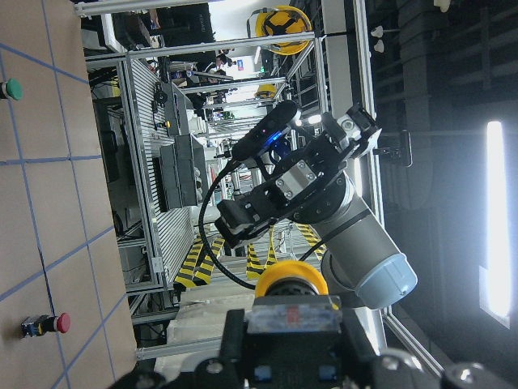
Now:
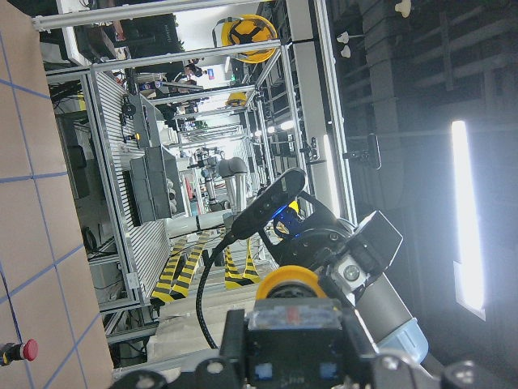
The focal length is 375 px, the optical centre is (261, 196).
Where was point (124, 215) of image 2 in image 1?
[152, 200]
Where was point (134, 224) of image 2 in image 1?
[161, 210]
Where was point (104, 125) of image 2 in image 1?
[136, 111]
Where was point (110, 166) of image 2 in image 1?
[141, 152]
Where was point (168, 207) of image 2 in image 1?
[195, 195]
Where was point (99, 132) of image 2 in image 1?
[131, 118]
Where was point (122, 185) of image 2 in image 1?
[151, 172]
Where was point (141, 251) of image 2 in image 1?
[166, 237]
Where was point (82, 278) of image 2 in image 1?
[111, 259]
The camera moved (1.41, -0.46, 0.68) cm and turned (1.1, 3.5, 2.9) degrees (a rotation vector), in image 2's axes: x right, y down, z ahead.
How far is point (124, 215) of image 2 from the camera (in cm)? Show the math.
In image 1: (152, 200)
Lens distortion: small
Corrected for the turn = (152, 200) rotated by (-1.1, -3.5, -2.9) degrees = (127, 214)
Disparity in x = 127 - 124 = 3 px, too small to triangulate
Estimated depth: about 174.5 cm
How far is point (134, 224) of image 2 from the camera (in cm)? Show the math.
In image 1: (161, 210)
Lens distortion: small
Corrected for the turn = (161, 210) rotated by (-1.1, -3.5, -2.9) degrees = (137, 223)
Disparity in x = 137 - 134 = 3 px, too small to triangulate
Estimated depth: about 186.3 cm
